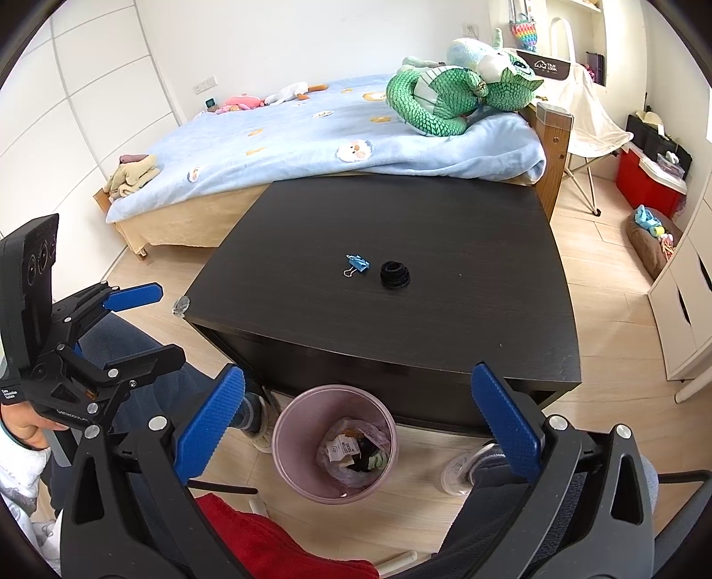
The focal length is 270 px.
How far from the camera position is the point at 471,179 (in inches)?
18.70

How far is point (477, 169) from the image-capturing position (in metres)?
0.45

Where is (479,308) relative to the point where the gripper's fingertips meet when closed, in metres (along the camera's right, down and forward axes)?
(0.144, -0.014, 0.167)

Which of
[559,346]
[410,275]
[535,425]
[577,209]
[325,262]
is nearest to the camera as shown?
[535,425]

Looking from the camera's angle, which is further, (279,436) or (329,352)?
(279,436)

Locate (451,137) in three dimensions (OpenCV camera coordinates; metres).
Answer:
(0.206, -0.322, 0.495)

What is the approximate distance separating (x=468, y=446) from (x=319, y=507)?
365mm

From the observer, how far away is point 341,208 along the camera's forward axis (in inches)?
18.87

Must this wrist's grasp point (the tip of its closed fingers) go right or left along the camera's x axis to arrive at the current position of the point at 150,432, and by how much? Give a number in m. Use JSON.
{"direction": "left", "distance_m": 0.062}

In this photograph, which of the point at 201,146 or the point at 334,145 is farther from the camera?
the point at 201,146

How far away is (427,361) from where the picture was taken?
0.27m

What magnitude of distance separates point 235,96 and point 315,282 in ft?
6.19

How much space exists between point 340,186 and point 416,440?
576 millimetres

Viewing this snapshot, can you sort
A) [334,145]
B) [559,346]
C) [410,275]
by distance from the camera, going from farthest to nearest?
1. [334,145]
2. [410,275]
3. [559,346]

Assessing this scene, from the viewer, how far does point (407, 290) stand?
0.33 m

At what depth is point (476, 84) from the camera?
16.28 inches

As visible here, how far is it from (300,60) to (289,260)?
1.61 metres

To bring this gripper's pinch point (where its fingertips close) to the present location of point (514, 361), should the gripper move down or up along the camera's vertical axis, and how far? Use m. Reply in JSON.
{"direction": "down", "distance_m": 0.040}

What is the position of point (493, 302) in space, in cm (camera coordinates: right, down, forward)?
(16.5, 1.6, 29.8)

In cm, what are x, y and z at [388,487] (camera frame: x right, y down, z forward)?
(7.3, 43.4, 48.3)

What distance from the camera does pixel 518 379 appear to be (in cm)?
23.4

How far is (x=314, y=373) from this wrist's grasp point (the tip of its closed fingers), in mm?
358

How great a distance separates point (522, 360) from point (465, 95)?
554 millimetres

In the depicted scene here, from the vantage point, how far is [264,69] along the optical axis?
1.30 metres

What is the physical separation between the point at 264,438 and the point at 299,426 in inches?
5.99

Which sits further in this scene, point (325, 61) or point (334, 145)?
point (325, 61)

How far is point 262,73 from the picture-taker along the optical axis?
1329 mm
